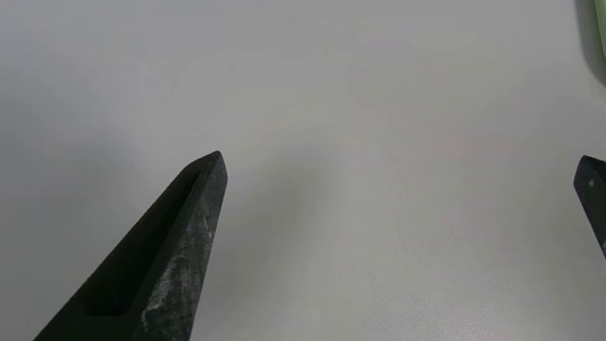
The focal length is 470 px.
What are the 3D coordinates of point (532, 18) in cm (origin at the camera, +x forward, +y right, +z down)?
(27.0, 13.9, -9.2)

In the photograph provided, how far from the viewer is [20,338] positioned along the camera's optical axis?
0.752ft

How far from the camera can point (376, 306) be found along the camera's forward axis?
0.23 m

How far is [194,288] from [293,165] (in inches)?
5.96

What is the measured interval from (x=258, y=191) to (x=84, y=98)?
0.332ft

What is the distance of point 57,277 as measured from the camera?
236 mm

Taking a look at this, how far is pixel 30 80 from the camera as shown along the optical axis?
0.26 meters

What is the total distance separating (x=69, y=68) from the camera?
0.26m

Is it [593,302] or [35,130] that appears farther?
[35,130]

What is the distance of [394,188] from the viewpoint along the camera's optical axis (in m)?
0.24

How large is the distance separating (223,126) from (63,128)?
3.08 inches

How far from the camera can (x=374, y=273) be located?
234 millimetres

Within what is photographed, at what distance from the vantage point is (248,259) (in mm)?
237

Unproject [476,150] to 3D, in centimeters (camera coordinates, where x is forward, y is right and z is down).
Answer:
(25.0, 9.6, -1.1)

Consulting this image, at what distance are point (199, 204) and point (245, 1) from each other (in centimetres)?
19.6

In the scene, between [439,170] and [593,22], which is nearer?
[439,170]

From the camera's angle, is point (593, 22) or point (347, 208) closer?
point (347, 208)

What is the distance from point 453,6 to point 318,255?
6.52 inches

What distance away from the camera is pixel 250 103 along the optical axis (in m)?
0.26

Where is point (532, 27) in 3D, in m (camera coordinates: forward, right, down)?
(0.269, 0.138, -0.086)

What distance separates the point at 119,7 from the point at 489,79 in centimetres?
20.9
